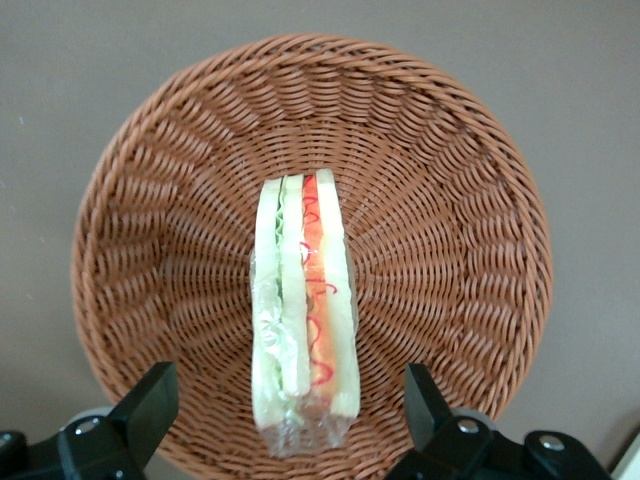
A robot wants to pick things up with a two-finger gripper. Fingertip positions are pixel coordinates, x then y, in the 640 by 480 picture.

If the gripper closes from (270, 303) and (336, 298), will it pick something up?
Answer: No

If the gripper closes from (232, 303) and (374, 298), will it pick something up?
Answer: Yes

